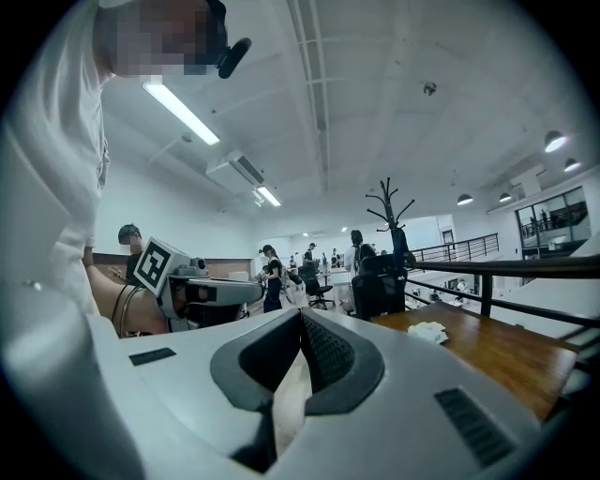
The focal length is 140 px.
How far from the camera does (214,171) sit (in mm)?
2101

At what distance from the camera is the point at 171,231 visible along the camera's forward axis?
2.258 metres

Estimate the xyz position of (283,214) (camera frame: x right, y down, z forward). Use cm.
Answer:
(-61.2, -98.6, 511.8)

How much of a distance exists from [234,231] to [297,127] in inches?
136.60

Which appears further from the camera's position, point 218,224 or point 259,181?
point 218,224

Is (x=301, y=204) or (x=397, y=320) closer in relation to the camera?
(x=397, y=320)

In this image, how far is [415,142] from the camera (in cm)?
245.0

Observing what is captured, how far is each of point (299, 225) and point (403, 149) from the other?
387.9 cm

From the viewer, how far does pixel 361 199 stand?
439.1cm

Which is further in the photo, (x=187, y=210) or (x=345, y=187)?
(x=345, y=187)

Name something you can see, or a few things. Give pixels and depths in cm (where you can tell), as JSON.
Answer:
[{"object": "dark railing", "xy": [525, 273]}, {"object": "coat stand", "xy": [393, 211]}, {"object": "black chair", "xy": [380, 282], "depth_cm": 109.4}]

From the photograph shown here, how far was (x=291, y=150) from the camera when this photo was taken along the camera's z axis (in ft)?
8.918

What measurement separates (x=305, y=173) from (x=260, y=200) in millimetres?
1393

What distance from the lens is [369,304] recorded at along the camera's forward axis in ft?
3.759

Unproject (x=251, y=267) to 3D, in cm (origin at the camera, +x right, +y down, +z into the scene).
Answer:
(-180.0, 98.7, 505.8)

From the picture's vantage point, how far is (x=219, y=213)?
3.744 metres

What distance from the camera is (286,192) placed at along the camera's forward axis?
174.43 inches

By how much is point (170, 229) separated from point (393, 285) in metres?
3.644
